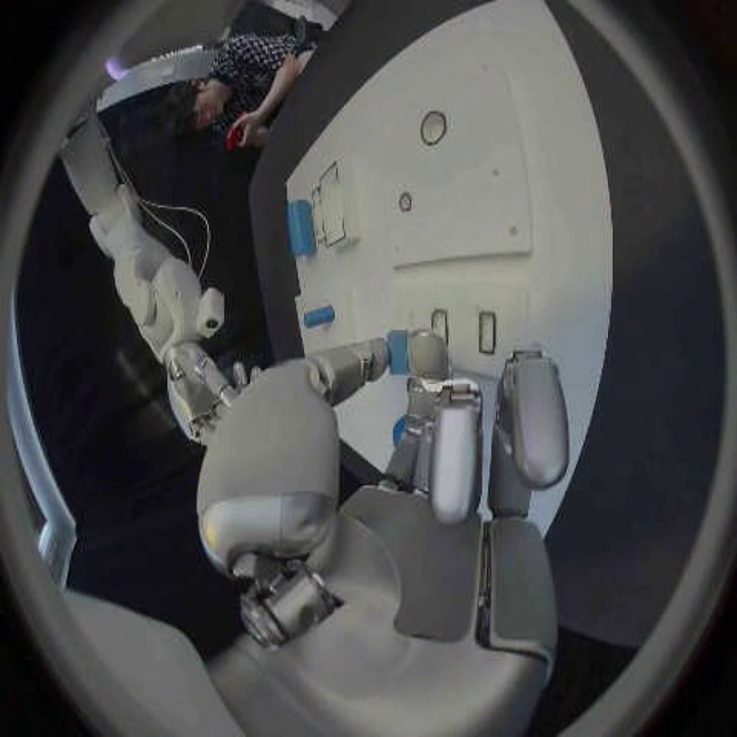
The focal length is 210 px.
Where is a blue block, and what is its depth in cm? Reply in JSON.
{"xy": [300, 214], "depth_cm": 23.9}
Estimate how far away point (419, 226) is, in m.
0.145
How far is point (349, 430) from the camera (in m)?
0.342
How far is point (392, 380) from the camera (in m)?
0.225
